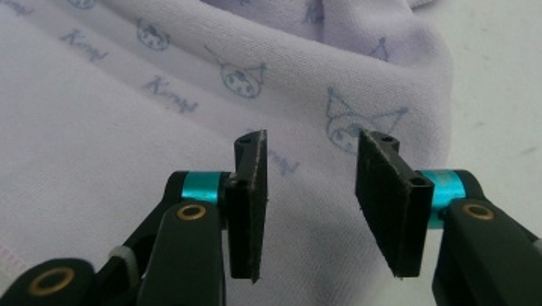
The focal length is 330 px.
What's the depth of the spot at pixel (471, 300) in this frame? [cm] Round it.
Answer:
6 centimetres
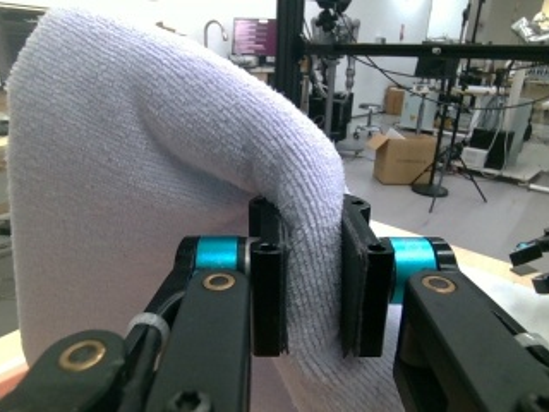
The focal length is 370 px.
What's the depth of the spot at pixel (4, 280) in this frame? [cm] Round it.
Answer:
159 centimetres
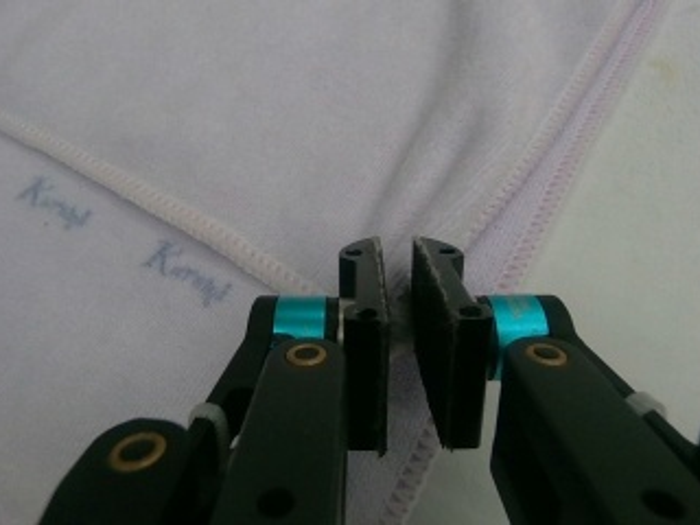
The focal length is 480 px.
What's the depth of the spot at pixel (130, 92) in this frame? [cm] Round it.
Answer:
16 centimetres
